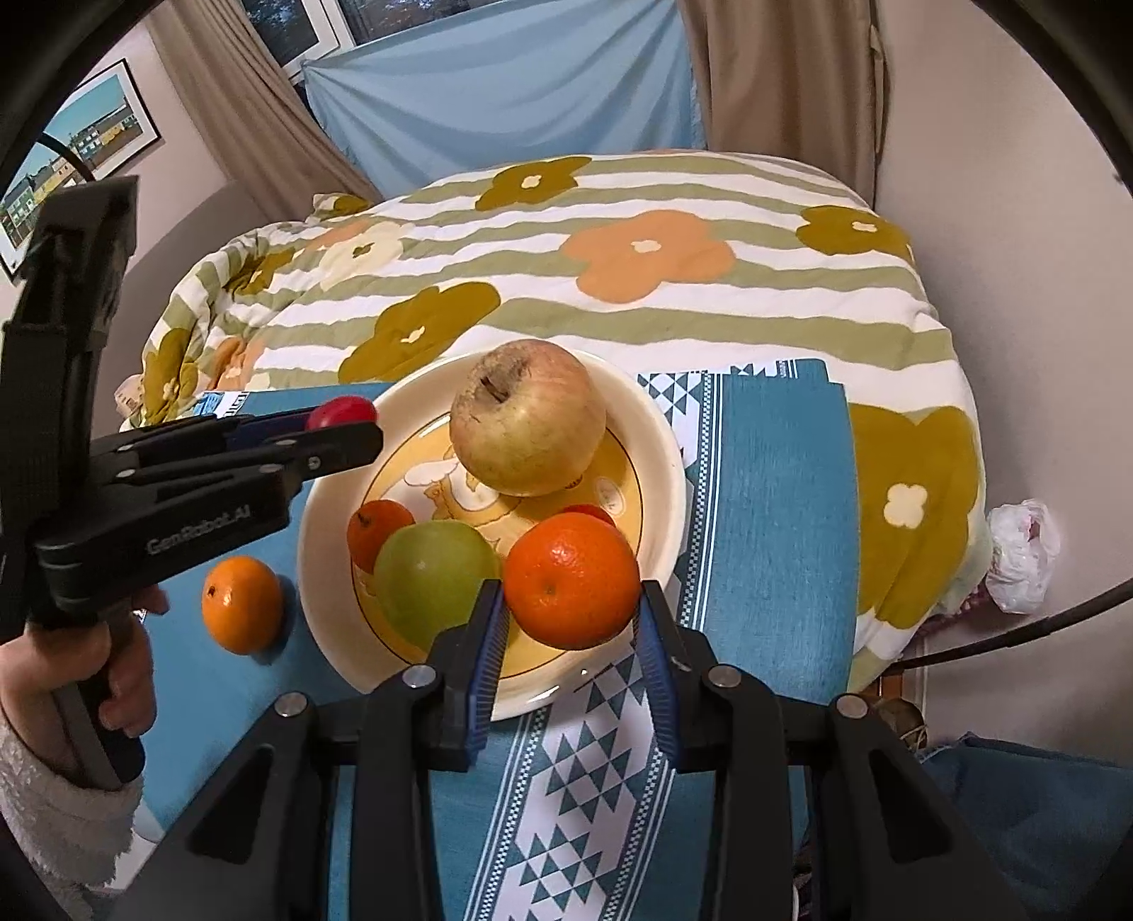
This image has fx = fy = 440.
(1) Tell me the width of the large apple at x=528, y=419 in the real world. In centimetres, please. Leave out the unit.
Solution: 6.7
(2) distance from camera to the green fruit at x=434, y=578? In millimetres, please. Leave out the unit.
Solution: 154
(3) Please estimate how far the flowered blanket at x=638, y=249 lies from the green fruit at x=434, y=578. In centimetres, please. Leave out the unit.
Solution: 65.6
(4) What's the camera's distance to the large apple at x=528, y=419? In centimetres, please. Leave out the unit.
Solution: 17.0
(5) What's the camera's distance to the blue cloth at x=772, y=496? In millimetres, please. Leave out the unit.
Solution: 190
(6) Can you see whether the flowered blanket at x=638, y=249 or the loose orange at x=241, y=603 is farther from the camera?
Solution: flowered blanket
